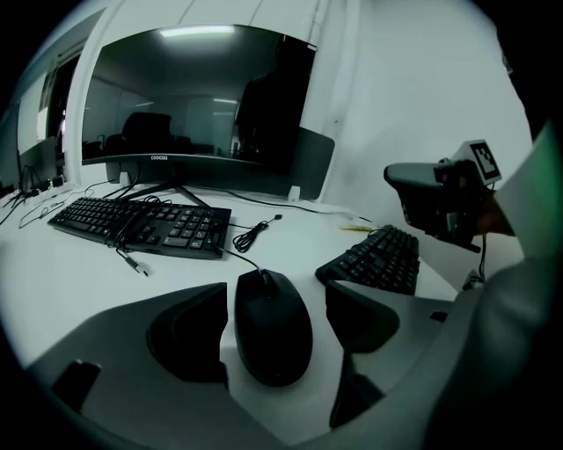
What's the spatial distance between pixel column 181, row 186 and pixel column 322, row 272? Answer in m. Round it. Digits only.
0.42
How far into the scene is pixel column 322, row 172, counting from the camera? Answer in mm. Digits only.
459
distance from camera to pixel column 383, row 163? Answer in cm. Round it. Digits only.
49
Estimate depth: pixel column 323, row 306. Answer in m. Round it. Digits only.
0.14
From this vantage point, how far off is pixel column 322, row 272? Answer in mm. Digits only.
167
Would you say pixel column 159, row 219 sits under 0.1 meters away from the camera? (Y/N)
N
